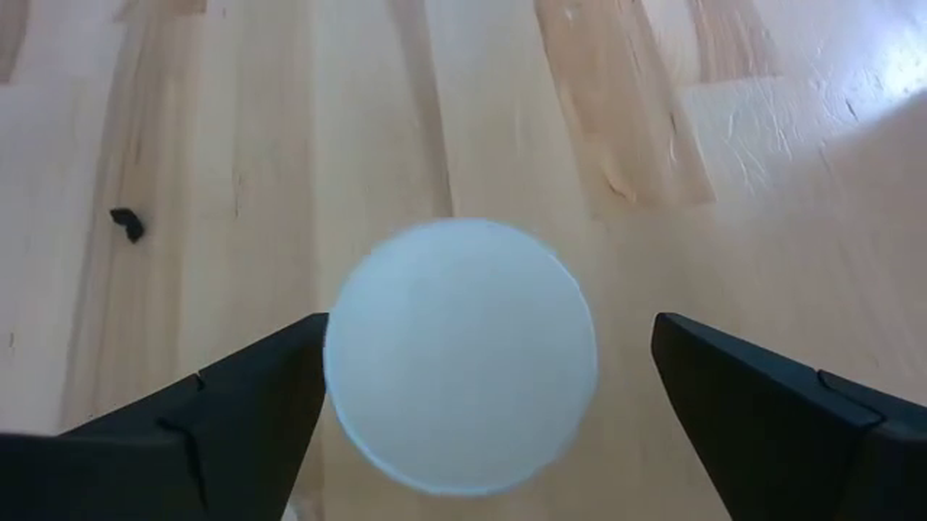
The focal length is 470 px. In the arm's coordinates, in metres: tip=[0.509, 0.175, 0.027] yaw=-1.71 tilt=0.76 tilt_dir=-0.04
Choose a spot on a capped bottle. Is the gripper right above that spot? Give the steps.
Capped bottle: pixel (459, 355)
Going straight down, the gripper lands at: (505, 339)
Error right in the image: about -0.008 m
Error up in the image: about -0.009 m
Image right, in the arm's axes = (cos(yaw), sin(yaw)) = (cos(-1.71), sin(-1.71)) = (-0.139, -0.990)
Image up, in the arm's axes = (-sin(yaw), cos(yaw)) = (0.990, -0.139)
Move = error right * image right + error up * image up = -0.008 * (-0.139, -0.990) + (-0.009) * (0.990, -0.139) = (-0.008, 0.009) m
Target = tip + move = (0.509, 0.175) + (-0.008, 0.009) = (0.501, 0.184) m
Distance to move = sqrt((-0.008)^2 + 0.009^2) = 0.012 m
Lined up (within 0.02 m)? 0.012 < 0.02, so yes
